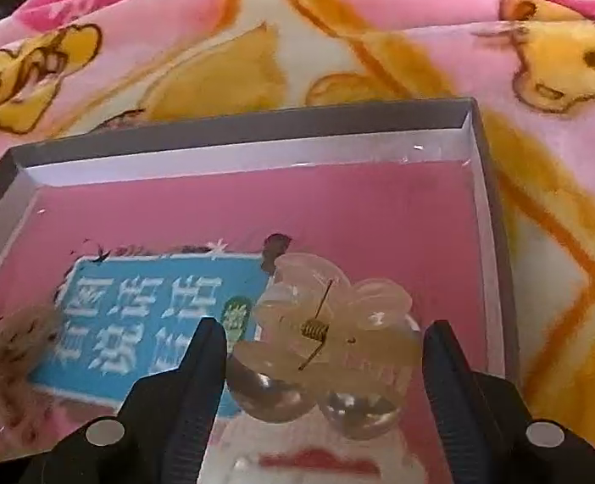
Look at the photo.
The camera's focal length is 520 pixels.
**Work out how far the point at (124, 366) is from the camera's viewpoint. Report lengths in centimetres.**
That's 23 cm.

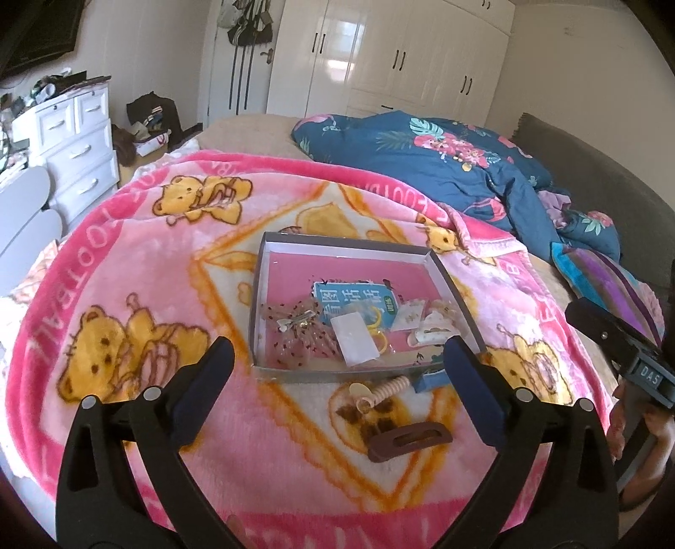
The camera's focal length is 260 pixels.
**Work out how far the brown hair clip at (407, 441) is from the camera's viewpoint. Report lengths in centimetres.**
That's 21 cm.

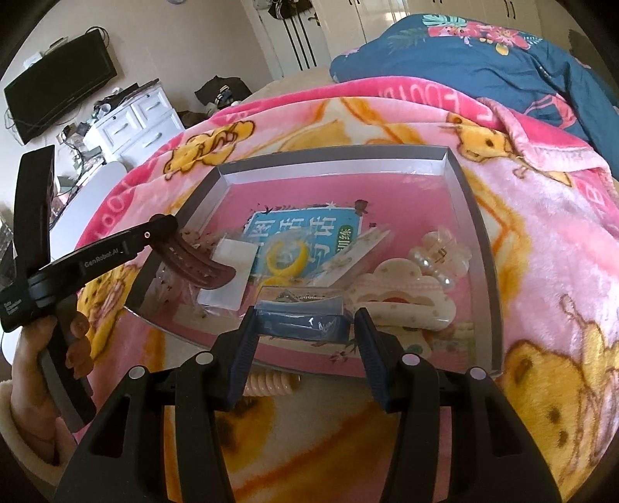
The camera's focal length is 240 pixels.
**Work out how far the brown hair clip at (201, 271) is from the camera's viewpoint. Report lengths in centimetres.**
That's 19 cm.

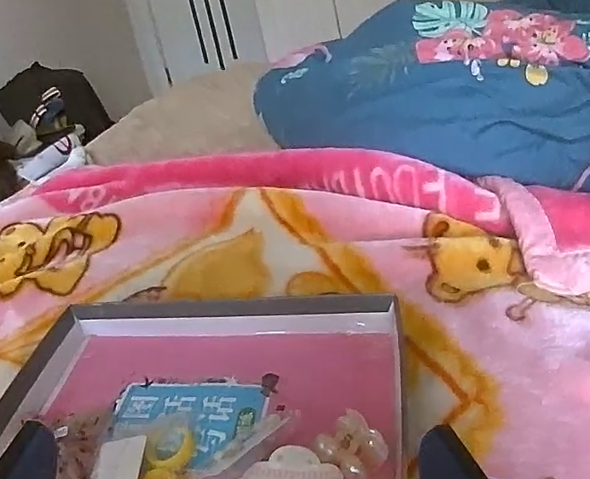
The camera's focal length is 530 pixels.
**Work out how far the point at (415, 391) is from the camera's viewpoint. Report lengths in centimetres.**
That's 36 cm.

